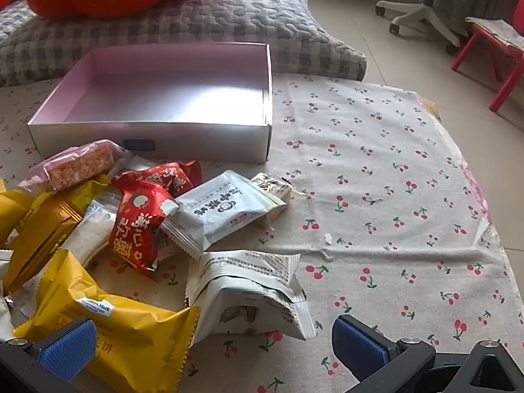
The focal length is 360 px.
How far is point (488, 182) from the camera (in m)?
0.80
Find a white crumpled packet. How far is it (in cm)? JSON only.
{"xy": [253, 290], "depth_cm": 21.1}
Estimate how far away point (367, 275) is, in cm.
26.8
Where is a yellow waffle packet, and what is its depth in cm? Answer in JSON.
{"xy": [117, 333], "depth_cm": 20.4}
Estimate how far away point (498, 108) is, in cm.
100.5
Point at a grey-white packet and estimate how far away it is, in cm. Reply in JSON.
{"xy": [224, 207], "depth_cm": 26.6}
